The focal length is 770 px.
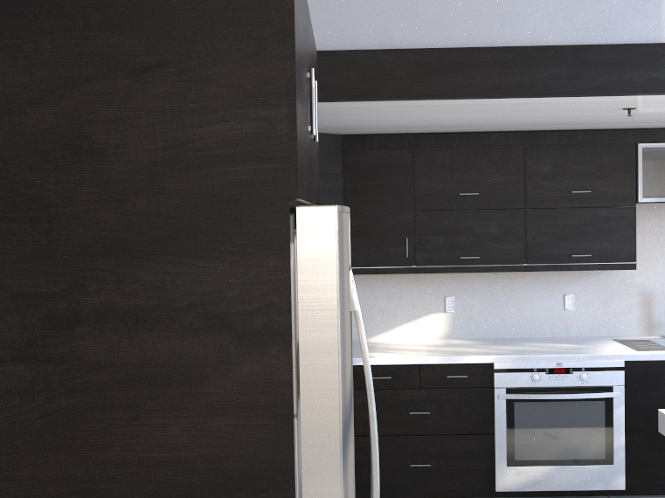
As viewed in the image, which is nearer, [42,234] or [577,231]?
[42,234]

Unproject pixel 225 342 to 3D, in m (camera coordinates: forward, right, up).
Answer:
(1.13, -0.15, -0.14)

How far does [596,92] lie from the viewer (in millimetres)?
2975

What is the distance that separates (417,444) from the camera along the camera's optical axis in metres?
4.75

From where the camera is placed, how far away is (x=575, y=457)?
4705mm

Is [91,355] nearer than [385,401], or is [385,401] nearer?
[91,355]

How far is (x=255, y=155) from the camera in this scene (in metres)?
1.12

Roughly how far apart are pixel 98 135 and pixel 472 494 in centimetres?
421

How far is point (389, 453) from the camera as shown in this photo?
4.75m

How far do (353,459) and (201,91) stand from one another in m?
0.83

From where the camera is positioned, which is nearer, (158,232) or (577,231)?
(158,232)

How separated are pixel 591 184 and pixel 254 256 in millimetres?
4282

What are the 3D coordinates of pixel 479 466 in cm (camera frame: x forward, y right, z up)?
(474, 90, -133)

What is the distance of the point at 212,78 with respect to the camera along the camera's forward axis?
1.11m

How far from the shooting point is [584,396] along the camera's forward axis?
466 cm

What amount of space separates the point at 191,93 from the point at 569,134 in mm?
4266

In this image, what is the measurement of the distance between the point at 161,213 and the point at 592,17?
7.89 feet

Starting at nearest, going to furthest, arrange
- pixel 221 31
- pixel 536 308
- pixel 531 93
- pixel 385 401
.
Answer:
pixel 221 31 < pixel 531 93 < pixel 385 401 < pixel 536 308

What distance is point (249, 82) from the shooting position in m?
1.11

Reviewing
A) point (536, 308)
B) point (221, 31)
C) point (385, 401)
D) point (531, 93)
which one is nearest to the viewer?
point (221, 31)

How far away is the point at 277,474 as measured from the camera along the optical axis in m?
1.14

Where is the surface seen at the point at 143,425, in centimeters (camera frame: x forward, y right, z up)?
(114, -28, -26)

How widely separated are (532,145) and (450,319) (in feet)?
4.30
